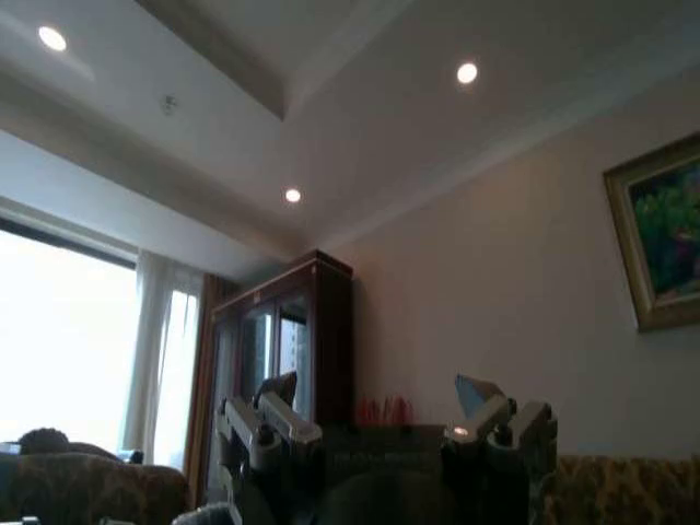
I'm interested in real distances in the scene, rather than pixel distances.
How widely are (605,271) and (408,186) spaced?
4.616 ft

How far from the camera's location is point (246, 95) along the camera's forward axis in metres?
2.153

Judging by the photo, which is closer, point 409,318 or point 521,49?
point 521,49

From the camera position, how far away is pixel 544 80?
2118 millimetres

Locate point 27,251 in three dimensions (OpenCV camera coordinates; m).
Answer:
(-2.745, -0.106, 2.960)

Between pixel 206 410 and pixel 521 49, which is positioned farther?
pixel 206 410

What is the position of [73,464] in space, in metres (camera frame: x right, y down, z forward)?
(-1.013, 0.532, 1.270)

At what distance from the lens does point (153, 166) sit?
2607 millimetres

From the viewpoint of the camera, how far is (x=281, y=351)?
282.0 cm

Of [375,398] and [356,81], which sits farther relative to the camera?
[375,398]

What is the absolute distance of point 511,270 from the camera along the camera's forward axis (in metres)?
2.157

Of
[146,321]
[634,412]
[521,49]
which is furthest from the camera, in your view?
[146,321]

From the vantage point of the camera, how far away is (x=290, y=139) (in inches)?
97.45

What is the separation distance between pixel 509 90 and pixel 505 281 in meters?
0.882

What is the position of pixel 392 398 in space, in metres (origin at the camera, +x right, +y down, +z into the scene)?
(0.268, 0.691, 2.508)

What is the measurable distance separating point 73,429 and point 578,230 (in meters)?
3.845

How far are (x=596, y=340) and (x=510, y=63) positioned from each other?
1.226 meters

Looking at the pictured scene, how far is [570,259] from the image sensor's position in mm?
1952

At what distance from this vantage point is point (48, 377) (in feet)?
9.435

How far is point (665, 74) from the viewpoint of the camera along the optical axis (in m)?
1.839

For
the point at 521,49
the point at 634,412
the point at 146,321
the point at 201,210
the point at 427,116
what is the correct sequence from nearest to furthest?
the point at 634,412 < the point at 521,49 < the point at 427,116 < the point at 201,210 < the point at 146,321

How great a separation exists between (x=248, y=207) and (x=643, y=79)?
2.796 meters

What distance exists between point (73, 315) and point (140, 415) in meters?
0.872
